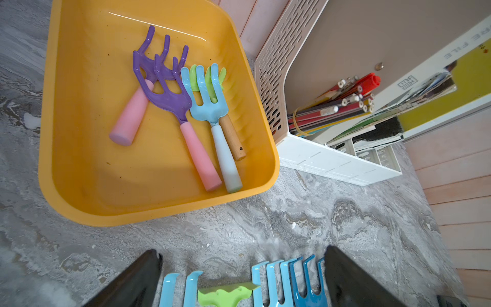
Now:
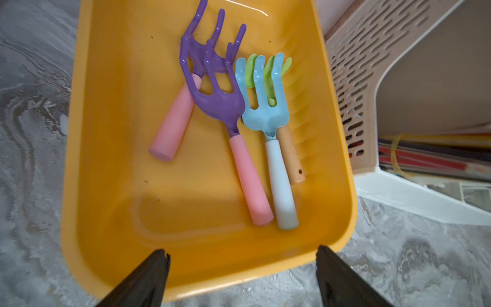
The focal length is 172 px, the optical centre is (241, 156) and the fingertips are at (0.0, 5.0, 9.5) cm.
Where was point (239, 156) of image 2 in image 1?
[189, 137]
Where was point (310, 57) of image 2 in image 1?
[238, 68]
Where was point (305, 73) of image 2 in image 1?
[237, 79]
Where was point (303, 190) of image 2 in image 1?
[246, 164]
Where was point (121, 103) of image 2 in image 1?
[83, 102]
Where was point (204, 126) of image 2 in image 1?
[158, 118]
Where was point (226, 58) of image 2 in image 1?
[173, 69]
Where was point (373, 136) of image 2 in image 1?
[284, 114]
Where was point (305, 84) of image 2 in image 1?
[238, 87]
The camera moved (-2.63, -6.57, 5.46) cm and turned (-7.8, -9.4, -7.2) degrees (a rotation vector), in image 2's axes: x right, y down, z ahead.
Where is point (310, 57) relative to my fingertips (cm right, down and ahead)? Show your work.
Same point in image 1: (238, 68)
Lens distortion: small
Without the rotation = (238, 68) rotated by (7.8, 9.4, 7.2) degrees = (281, 36)
Shift in x = 281 - 310 = -29 px
Pixels from centre = 281 - 241 = 40 px
Depth = (focal length × move right - pixels from centre × move ahead) / shift = (172 × (-2.63) - 40 × 5.46) / (-29) = (-452.36 - 218.4) / (-29) = -670.76 / (-29) = 23.1 cm
Right of the camera ≈ 9.3 cm
Down from the camera ≈ -12.5 cm
From the fingertips = (right, down, depth) - fingertips = (9.3, -12.5, 23.1) - (0.0, 5.0, 9.5) = (9.3, -17.5, 13.6) cm
Is that point where the fingertips would close? no
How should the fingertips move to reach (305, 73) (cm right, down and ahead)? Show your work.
Same point in image 1: (237, 79)
Lens distortion: small
Without the rotation = (237, 79) rotated by (7.8, 9.4, 7.2) degrees = (278, 49)
Shift in x = 278 - 305 = -27 px
Pixels from centre = 278 - 241 = 37 px
Depth = (focal length × move right - pixels from centre × move ahead) / shift = (172 × (-2.63) - 37 × 5.46) / (-27) = (-452.36 - 202.02) / (-27) = -654.38 / (-27) = 24.2 cm
Right of the camera ≈ 9.1 cm
Down from the camera ≈ -11.0 cm
From the fingertips = (right, down, depth) - fingertips = (9.1, -11.0, 24.2) - (0.0, 5.0, 9.5) = (9.1, -16.0, 14.7) cm
Is that point where the fingertips would close? no
